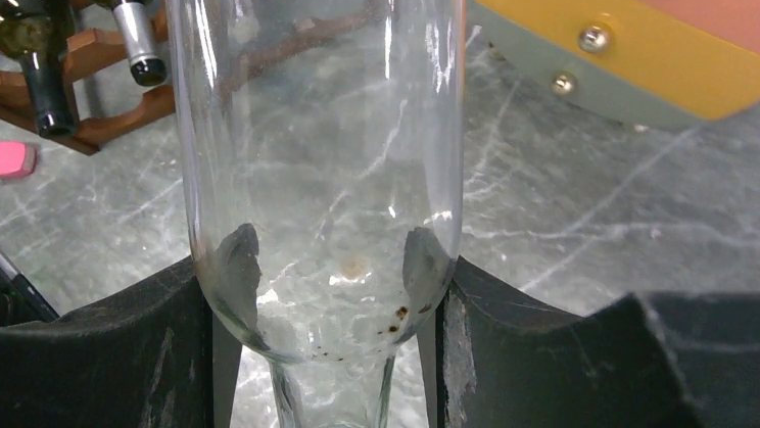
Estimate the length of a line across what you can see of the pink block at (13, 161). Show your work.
Physical size ≈ 4.7 cm
Edge pixels: (13, 141), (13, 178)
Apparent size = 178 − 141 = 37 px
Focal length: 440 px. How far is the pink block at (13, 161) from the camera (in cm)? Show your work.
Distance from the camera = focal length × physical size / apparent size = 440 × 4.7 / 37 = 55.9 cm
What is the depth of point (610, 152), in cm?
43.8
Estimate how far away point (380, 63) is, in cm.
7.1
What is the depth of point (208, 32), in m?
0.07
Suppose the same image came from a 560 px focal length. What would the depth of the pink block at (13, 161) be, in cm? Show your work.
Distance from the camera = focal length × physical size / apparent size = 560 × 4.7 / 37 = 71.1 cm
